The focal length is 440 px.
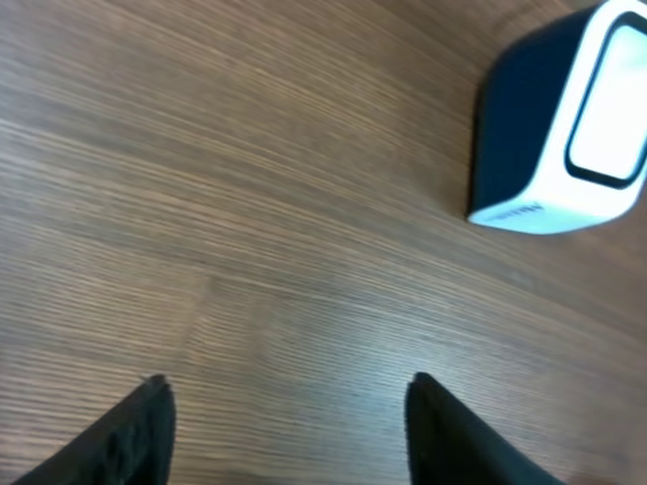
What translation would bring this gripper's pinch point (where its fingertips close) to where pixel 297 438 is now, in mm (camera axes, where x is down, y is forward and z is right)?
(72, 139, -6)

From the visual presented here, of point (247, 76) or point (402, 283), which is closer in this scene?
point (247, 76)

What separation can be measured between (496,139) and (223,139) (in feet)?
0.548

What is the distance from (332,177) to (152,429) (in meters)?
0.189

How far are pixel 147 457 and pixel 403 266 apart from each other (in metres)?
0.211

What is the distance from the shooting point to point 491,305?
0.306 m

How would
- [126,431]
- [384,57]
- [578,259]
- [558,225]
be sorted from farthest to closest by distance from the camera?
[578,259] → [558,225] → [384,57] → [126,431]

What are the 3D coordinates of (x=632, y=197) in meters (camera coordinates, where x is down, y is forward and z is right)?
(-0.028, 0.279, 0.188)

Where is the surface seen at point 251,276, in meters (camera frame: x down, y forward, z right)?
(0.018, 0.225, -0.038)

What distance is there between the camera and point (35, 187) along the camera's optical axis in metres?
0.180

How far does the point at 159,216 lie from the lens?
0.204 metres

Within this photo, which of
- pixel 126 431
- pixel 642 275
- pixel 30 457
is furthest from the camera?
pixel 642 275

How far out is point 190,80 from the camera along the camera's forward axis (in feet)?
0.701

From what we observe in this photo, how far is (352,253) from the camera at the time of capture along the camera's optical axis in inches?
10.02

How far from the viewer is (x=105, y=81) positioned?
0.639 ft

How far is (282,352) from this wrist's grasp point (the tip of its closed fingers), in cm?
14.0

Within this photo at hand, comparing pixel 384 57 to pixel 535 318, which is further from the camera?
pixel 535 318

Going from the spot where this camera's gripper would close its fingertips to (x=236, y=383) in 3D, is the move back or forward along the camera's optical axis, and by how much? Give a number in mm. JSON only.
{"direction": "forward", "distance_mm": 124}

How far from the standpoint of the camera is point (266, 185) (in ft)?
0.757

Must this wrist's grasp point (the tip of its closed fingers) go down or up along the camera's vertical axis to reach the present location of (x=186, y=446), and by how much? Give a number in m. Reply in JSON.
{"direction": "down", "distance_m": 0.065}

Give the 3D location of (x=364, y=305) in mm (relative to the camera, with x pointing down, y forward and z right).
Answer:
(36, 257, 23)

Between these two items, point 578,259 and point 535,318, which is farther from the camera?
point 578,259

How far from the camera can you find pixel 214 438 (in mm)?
213

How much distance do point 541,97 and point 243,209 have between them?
6.82 inches

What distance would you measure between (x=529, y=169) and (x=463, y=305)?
96 mm

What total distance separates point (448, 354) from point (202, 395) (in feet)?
0.519

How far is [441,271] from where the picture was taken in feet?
0.938
